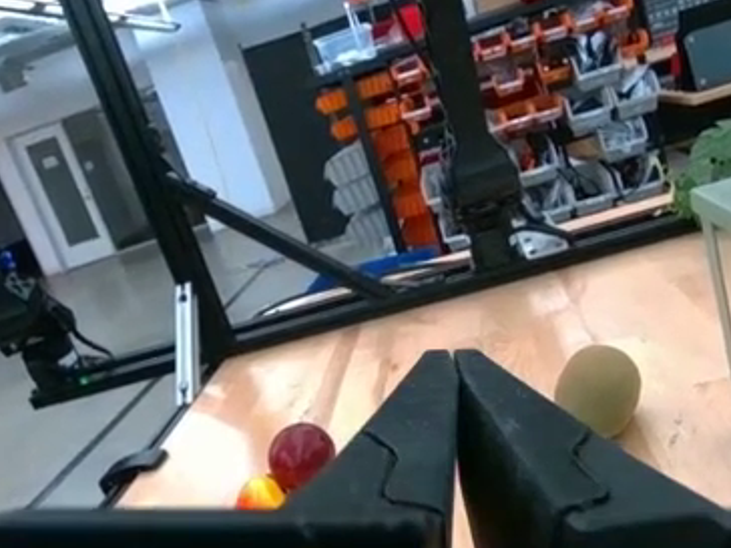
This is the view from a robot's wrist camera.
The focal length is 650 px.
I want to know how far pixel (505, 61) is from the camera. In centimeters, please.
231.5 centimeters.
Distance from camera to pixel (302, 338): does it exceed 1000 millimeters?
No.
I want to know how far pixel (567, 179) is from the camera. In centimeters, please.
234.9 centimeters.
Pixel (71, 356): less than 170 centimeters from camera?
Yes.
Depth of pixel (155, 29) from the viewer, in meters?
4.897 meters.
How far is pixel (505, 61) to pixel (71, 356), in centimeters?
190.5 centimeters.
